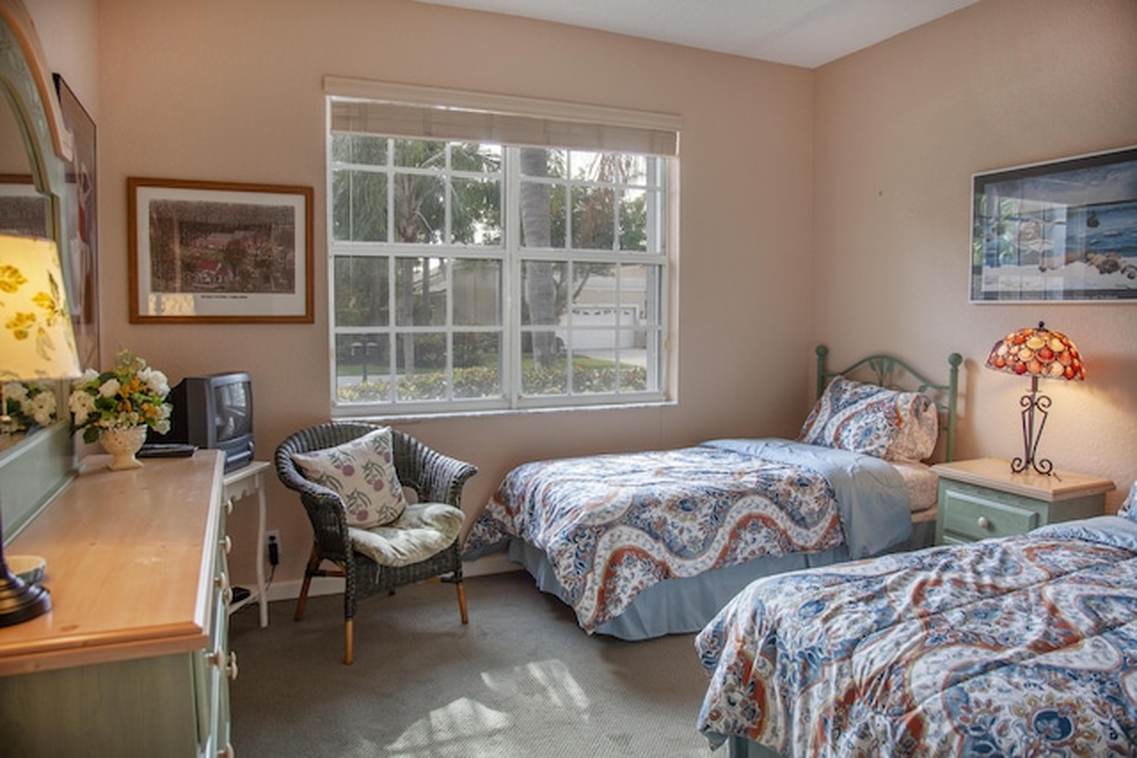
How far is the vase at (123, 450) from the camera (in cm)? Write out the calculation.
Edges: (99, 440), (145, 440)
Actual span ≈ 13.9 cm
Span in pixels = 145 - 99 = 46 px
Focal length ≈ 780 px
Distance = focal length · actual span / span in pixels = 780 · 13.9 / 46 = 235.7 cm
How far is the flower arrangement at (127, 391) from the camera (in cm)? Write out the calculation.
Edges: (69, 405), (171, 406)
Actual span ≈ 31.0 cm
Span in pixels = √((171 - 69)² + (406 - 405)²) = 102 px
Distance = focal length · actual span / span in pixels = 780 · 31.0 / 102 = 237.1 cm
